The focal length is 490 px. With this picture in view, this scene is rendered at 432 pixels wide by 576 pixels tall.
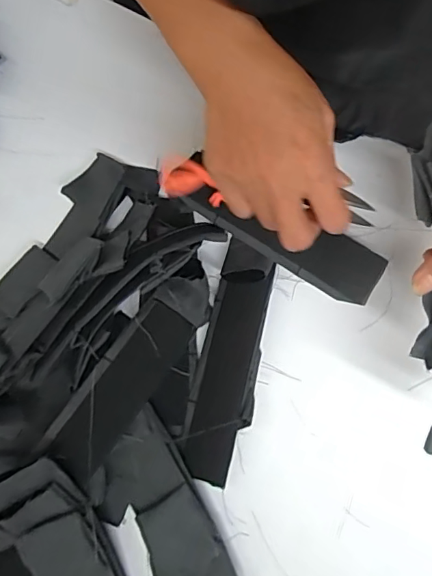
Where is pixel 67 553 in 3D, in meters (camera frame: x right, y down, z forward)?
(-0.094, 0.174, 0.410)

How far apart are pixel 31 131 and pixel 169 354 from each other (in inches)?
10.52

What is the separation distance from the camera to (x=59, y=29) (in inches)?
19.33

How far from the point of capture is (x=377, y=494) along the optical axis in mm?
420

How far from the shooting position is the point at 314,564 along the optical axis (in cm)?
42.3

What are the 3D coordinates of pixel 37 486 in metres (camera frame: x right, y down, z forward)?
(-0.112, 0.124, 0.390)

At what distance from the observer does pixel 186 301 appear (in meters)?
0.404

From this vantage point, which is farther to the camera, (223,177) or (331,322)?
(331,322)

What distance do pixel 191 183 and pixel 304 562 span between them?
1.005ft

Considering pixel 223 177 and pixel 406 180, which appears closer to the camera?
pixel 223 177

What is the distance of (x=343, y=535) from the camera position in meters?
0.421

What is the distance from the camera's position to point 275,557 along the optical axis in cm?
42.4

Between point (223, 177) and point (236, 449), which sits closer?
point (223, 177)

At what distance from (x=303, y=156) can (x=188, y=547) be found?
1.002 ft

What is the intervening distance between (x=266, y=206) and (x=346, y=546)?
295mm

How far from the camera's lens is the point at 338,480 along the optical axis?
424mm

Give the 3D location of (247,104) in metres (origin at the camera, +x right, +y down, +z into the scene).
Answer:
(0.018, -0.099, 0.246)

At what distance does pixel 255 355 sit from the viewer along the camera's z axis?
421mm

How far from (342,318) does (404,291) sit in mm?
59

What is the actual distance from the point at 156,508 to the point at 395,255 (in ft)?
0.885

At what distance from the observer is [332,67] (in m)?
0.281
